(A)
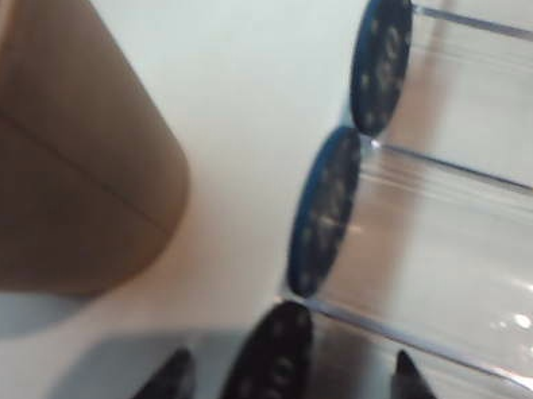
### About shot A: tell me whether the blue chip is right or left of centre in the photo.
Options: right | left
right

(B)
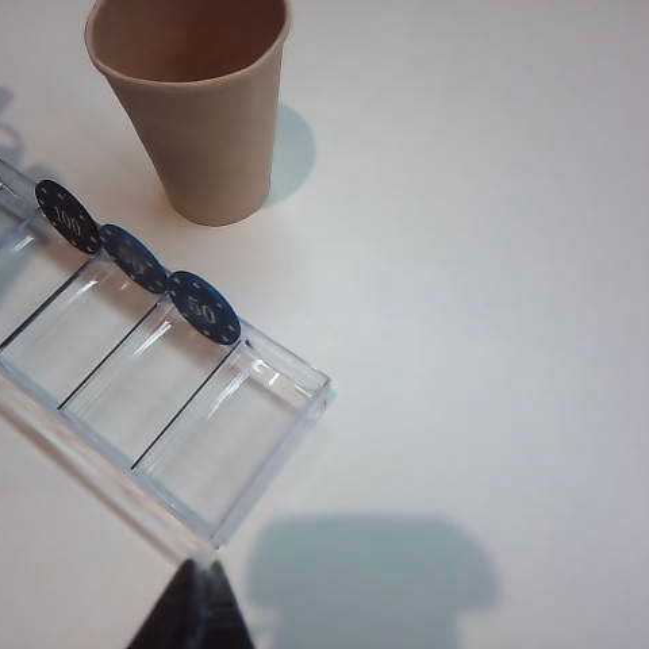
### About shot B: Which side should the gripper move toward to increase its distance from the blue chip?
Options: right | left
right

